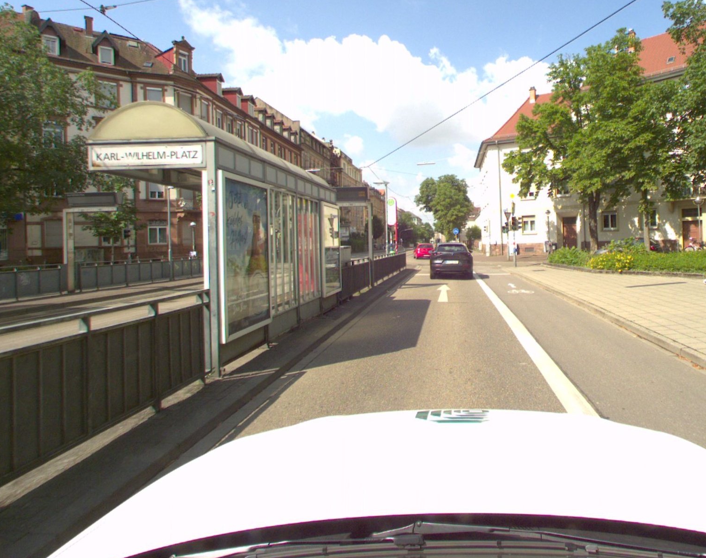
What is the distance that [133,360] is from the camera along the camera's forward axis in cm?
413

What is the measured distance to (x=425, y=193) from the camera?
76132 millimetres

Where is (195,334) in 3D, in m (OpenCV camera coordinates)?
(-1.49, 0.53, 4.99)

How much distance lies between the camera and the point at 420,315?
921cm

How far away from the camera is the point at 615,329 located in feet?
23.2

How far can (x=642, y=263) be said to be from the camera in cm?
1411

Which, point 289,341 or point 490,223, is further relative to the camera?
point 490,223

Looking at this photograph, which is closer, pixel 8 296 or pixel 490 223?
pixel 8 296

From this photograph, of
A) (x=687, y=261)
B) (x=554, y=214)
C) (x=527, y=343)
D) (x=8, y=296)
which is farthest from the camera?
(x=554, y=214)

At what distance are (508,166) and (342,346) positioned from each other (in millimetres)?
28860

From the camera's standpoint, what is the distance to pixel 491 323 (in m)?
7.99

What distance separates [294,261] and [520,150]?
115 feet

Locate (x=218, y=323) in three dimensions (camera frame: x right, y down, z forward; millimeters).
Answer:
(-1385, 460, 5374)

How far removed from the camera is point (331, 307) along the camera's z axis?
9.89 meters

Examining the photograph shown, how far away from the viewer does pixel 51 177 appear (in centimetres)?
2387

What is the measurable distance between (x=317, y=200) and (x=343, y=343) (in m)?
3.14

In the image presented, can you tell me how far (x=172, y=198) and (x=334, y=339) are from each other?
3779cm

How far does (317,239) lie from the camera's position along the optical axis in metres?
8.98

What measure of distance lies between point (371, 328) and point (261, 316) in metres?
2.43

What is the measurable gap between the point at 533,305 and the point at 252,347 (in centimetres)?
657

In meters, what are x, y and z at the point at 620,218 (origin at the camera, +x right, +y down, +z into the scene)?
(21.14, -4.61, 32.09)

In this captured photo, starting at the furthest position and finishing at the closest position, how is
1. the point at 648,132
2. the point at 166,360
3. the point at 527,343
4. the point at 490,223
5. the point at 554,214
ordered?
the point at 490,223 → the point at 554,214 → the point at 648,132 → the point at 527,343 → the point at 166,360

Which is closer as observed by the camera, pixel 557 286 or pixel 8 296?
pixel 557 286
